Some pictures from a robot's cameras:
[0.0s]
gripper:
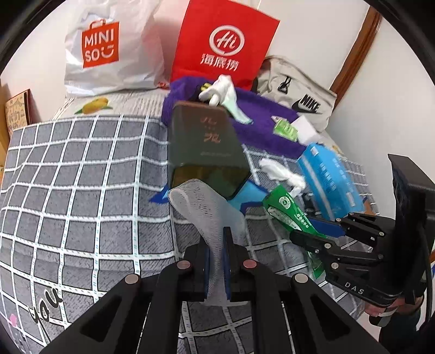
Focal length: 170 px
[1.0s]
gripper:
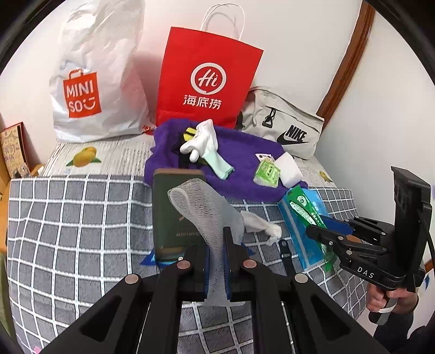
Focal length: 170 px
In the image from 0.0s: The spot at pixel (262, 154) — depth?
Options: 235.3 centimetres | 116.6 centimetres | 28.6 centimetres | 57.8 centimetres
28.6 centimetres
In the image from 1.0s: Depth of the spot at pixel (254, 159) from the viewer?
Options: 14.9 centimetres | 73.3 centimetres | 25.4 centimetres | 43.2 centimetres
43.2 centimetres
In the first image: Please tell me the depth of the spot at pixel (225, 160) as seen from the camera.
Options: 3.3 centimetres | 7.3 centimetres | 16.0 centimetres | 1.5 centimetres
16.0 centimetres
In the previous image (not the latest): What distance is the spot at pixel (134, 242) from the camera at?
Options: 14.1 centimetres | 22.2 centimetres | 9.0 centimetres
14.1 centimetres
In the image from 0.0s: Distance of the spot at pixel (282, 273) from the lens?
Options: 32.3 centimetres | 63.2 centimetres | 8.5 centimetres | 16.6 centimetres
16.6 centimetres
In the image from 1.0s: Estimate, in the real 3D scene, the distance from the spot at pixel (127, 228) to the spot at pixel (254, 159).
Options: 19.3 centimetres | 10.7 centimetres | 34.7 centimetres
34.7 centimetres
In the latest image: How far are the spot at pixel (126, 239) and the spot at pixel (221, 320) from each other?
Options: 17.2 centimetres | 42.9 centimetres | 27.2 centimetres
17.2 centimetres
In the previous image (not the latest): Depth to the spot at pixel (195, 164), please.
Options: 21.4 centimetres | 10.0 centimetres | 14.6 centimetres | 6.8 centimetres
14.6 centimetres
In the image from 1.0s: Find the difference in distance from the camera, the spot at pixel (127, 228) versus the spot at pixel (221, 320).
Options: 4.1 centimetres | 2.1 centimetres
4.1 centimetres
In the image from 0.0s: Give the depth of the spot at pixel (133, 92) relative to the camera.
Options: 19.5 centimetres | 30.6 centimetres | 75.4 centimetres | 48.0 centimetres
30.6 centimetres
